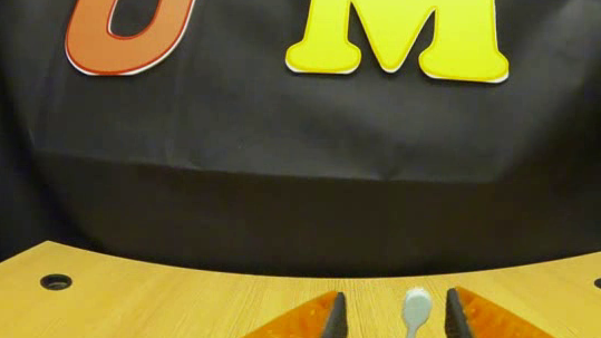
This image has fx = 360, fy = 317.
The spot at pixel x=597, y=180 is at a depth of 0.45 metres.
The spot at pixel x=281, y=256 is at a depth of 0.51 metres.
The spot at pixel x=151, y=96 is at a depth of 0.49 metres.
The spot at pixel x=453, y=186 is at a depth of 0.47 metres.
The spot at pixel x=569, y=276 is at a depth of 0.42 metres.
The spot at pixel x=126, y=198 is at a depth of 0.51 metres.
